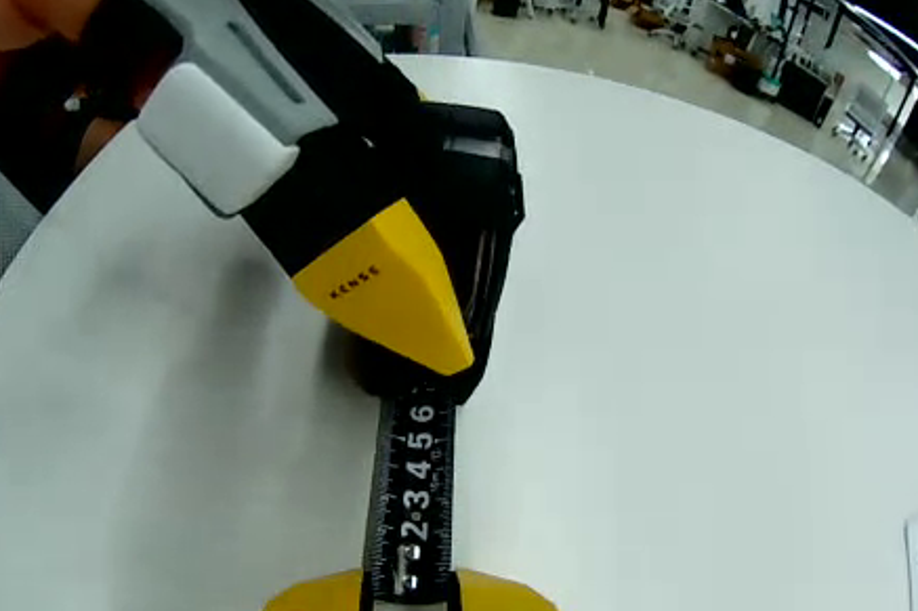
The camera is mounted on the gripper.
What would you say the width of the short black numbered blade is in meters?
=> About 0.023 m.
